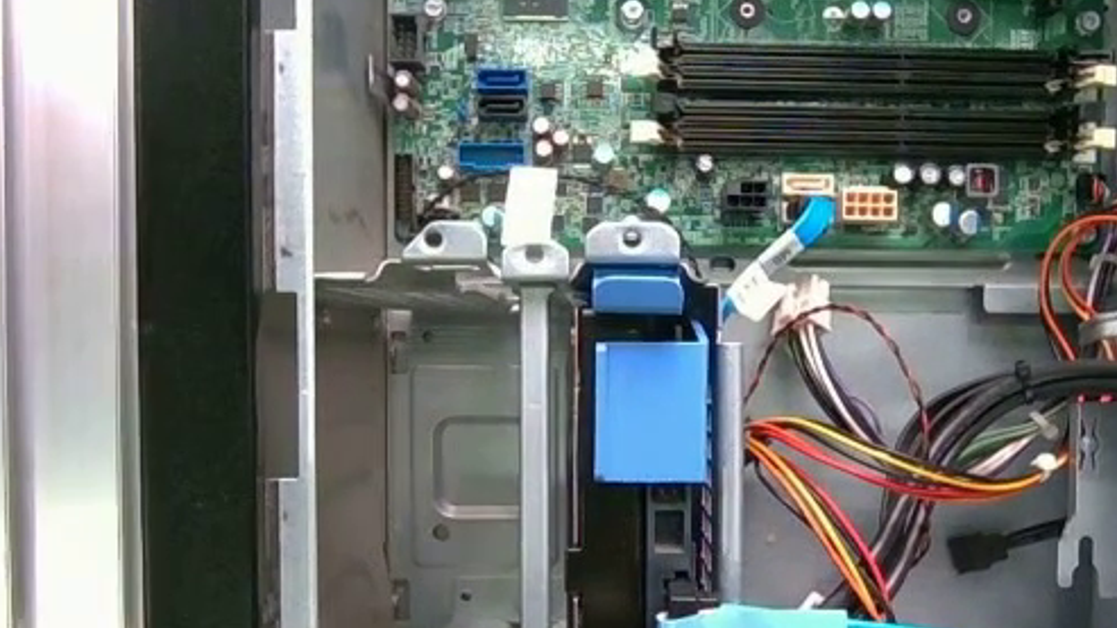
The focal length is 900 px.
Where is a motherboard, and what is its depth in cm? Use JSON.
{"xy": [694, 14], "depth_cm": 30.2}
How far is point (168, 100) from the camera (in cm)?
14.4
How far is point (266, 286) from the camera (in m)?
0.151
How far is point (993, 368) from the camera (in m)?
0.322
